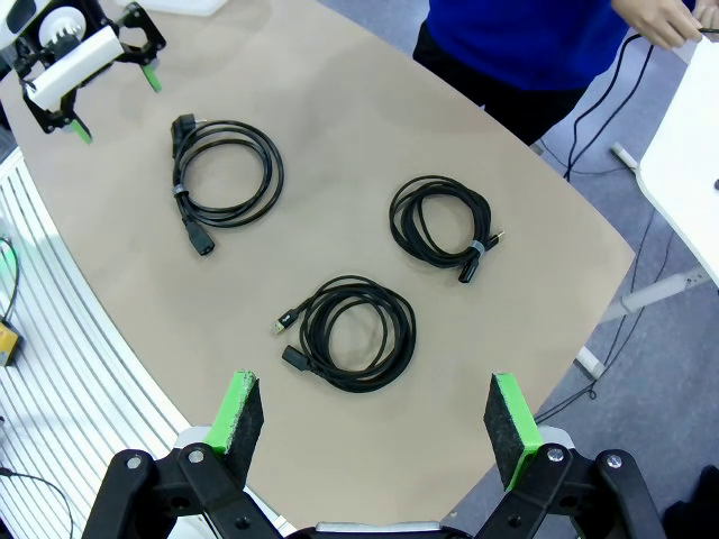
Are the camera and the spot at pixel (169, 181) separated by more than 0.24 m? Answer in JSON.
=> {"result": true}
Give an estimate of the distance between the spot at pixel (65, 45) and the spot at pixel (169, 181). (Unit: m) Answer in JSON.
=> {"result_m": 0.329}
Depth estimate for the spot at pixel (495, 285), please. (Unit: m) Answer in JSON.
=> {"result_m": 0.499}
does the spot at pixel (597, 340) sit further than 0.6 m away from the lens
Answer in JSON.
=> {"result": true}
